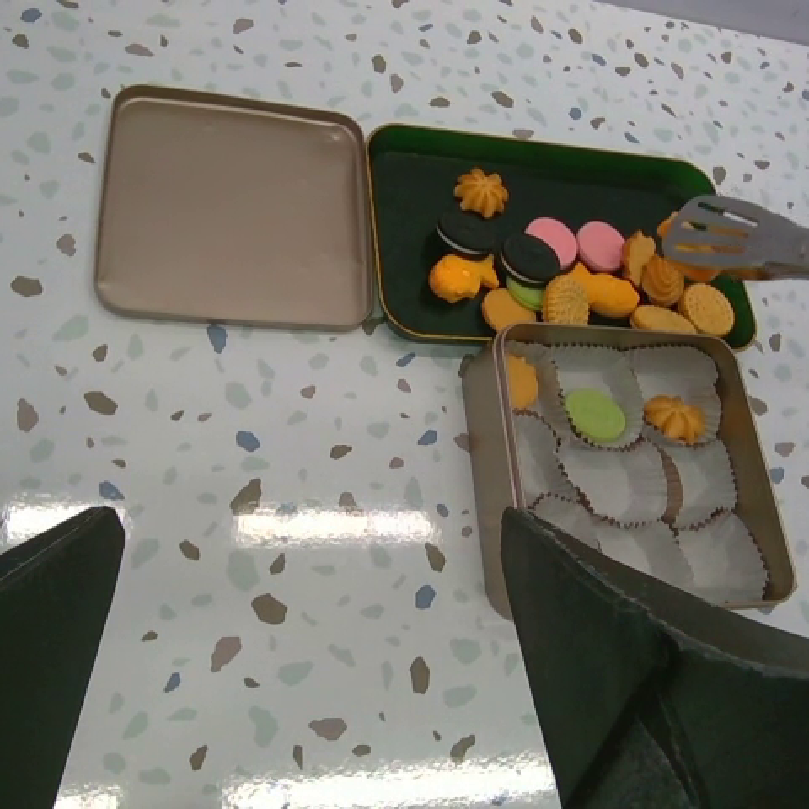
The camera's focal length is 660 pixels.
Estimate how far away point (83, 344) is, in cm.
40.9
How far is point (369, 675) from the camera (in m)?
0.382
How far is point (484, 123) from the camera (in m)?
0.554
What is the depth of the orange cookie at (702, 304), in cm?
52.6
